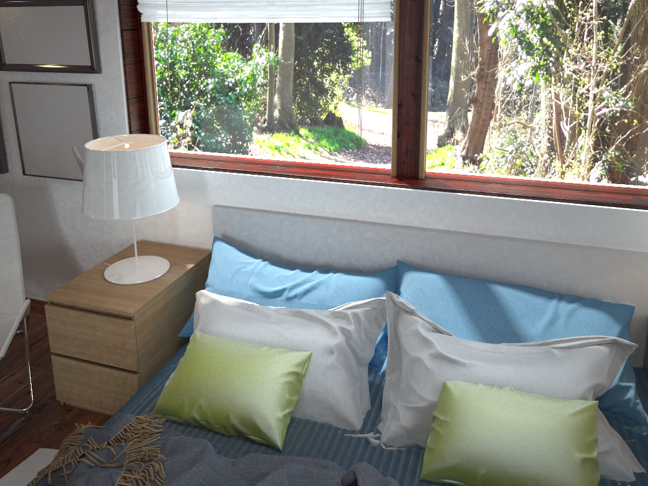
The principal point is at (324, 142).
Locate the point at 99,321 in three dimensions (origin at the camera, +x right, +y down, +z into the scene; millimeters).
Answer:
(-883, 700, 2168)

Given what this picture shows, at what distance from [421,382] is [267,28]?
1.59 metres

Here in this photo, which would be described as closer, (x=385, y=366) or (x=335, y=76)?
(x=385, y=366)

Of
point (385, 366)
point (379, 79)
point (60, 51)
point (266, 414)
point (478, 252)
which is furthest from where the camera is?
point (60, 51)

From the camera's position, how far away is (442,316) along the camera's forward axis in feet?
6.80

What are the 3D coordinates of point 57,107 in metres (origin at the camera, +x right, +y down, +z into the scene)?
(-1.34, -0.18, 2.77)

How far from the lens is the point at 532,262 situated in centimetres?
217

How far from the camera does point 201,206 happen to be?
2.66 m

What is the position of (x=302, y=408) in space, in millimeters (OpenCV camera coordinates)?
(-72, 882, 1833)

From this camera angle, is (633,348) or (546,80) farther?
(546,80)

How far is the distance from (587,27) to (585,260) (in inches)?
34.8

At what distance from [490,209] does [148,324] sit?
1447mm

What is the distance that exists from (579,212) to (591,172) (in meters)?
0.19

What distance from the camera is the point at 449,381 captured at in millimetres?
1718

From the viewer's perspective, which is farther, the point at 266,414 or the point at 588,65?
the point at 588,65

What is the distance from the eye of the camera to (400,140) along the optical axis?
2413 millimetres

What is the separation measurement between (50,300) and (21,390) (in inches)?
22.6

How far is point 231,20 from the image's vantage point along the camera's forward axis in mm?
2520

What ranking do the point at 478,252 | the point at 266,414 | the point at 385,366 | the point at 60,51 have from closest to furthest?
the point at 266,414, the point at 385,366, the point at 478,252, the point at 60,51

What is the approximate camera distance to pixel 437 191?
90.0 inches

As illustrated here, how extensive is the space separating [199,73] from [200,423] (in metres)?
1.54

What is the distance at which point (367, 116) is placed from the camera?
2.45 meters

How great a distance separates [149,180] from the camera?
224cm
